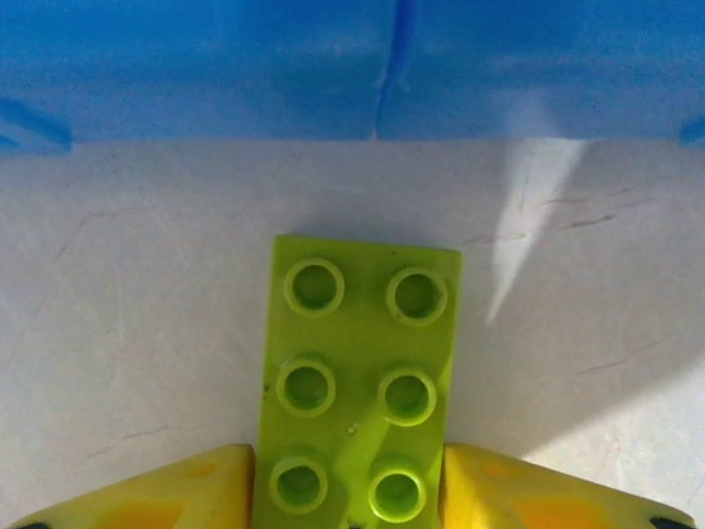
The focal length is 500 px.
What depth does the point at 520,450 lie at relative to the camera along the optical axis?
0.306 feet

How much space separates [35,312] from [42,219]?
0.017 meters

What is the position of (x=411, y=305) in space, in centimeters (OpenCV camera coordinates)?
(1.0, 0.7, 8.2)

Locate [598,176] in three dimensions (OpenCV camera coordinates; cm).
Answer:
(4.5, -1.6, 9.2)

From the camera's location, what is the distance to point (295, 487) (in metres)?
0.082

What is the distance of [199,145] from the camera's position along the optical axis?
9.0 centimetres

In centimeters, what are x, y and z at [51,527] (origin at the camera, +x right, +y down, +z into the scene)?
(-3.8, 3.3, 6.0)

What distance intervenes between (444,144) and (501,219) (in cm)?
1.7

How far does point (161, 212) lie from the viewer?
0.298 ft

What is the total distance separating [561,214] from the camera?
9.2cm

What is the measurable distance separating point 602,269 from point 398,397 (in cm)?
4.5

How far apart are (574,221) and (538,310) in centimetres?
1.7

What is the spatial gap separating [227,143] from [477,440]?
0.072 meters

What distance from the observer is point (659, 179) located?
9.2 cm

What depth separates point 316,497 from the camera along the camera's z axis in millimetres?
79

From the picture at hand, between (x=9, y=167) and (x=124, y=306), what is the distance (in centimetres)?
3.3

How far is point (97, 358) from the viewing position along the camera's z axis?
9.1cm

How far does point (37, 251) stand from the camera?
91 millimetres
